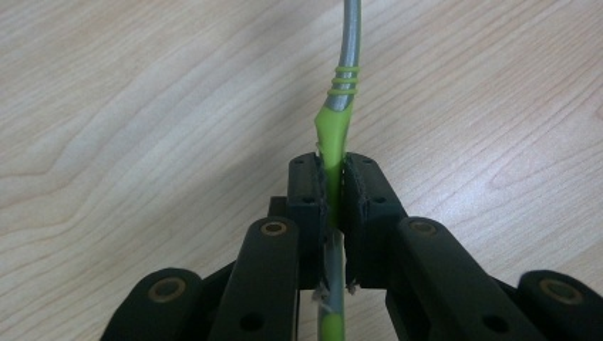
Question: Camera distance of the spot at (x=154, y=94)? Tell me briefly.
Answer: Close to 14.5 centimeters.

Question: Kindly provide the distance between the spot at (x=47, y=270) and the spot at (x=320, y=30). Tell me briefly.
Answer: ~17.0 centimeters

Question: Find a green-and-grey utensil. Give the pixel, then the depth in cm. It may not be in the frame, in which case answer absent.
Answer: (x=342, y=107), 9.5 centimeters

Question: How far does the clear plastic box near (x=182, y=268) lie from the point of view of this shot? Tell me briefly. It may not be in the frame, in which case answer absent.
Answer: absent

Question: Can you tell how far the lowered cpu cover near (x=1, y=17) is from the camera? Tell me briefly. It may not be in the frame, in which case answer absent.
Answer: absent

